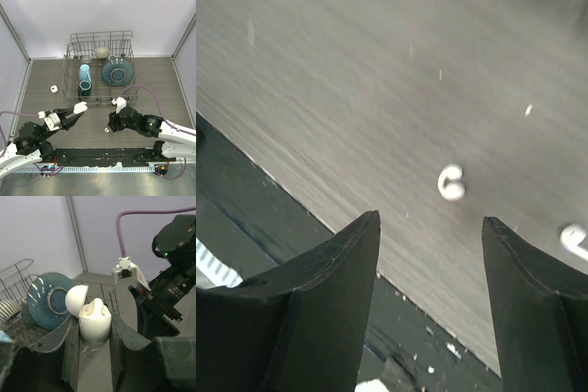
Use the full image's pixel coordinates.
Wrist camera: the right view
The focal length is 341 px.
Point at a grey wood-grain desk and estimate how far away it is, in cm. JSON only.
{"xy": [331, 80], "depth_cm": 31.3}
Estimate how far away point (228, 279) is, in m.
0.337
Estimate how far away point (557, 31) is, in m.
0.269
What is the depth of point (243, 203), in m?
0.334
